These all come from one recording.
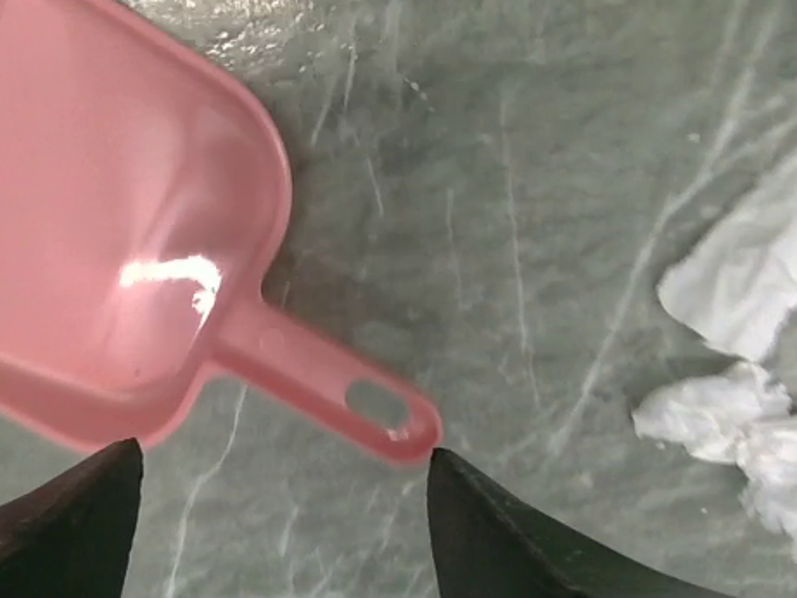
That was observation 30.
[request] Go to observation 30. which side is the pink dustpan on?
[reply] Left.
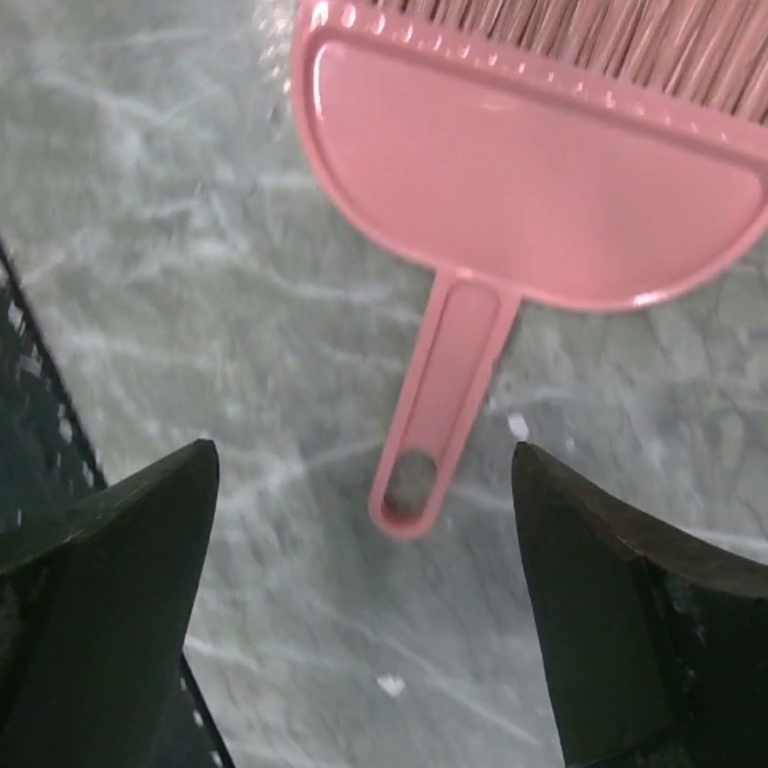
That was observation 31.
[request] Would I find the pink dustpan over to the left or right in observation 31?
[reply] Right.
